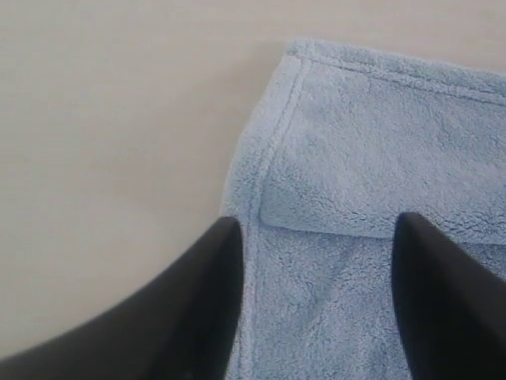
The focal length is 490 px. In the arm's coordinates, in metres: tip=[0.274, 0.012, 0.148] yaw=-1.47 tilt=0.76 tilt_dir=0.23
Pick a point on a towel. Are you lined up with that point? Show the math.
Towel: at (420, 155)
Where the gripper would land if lowered straight down: (355, 315)
Gap right in the picture ~ 0.041 m
Gap up in the picture ~ 0.091 m
Picture right, in the arm's axes = (cos(yaw), sin(yaw)) = (cos(-1.47), sin(-1.47)) = (0.101, -0.995)
Picture up, in the arm's axes = (-sin(yaw), cos(yaw)) = (0.995, 0.101)
Move = gap right * picture right + gap up * picture up = 0.041 * (0.101, -0.995) + 0.091 * (0.995, 0.101) = (0.095, -0.032) m
Target = tip + move = (0.274, 0.012) + (0.095, -0.032) = (0.369, -0.020) m
Distance to move = sqrt(0.095**2 + (-0.032)**2) = 0.100 m
Lined up (within 0.02 m)? 0.100 >= 0.02, so no
